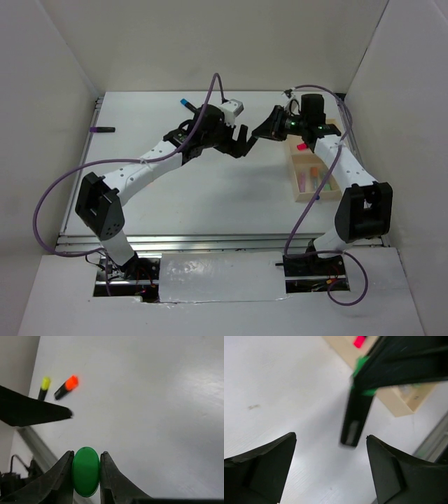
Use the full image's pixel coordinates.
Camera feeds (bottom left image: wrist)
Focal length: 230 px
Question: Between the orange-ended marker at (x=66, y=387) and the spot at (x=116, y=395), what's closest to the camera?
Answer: the spot at (x=116, y=395)

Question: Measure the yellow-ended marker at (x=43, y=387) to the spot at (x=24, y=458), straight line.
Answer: ~28.4 cm

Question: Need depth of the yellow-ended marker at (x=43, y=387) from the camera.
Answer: ~67.1 cm

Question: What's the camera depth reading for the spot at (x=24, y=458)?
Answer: ~78.8 cm

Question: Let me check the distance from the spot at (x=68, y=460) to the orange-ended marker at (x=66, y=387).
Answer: ~46.8 cm

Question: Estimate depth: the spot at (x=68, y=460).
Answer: ~12.4 cm

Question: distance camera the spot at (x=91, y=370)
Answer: ~52.3 cm

